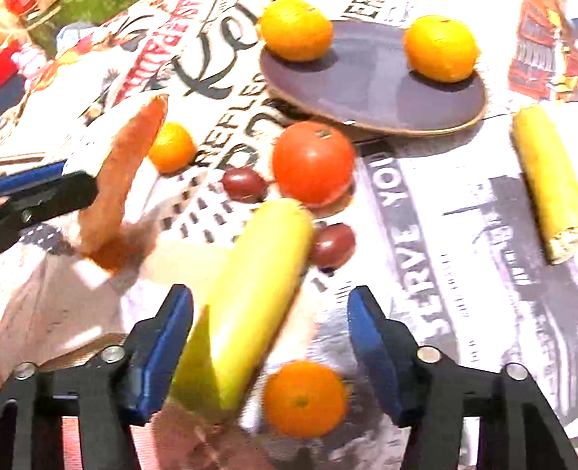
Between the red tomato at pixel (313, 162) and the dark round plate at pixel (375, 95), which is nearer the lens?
The red tomato is closer to the camera.
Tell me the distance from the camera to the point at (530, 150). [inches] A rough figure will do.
Estimated at 7 inches.
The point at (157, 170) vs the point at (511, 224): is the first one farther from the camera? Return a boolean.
True
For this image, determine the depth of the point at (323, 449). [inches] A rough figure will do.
About 5 inches from the camera.
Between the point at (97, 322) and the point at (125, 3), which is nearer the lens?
Closer: the point at (97, 322)
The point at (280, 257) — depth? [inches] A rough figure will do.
Roughly 6 inches from the viewpoint.
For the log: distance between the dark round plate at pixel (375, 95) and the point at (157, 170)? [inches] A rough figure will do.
Roughly 7 inches.
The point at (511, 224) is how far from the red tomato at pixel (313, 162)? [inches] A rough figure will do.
They're about 5 inches apart.
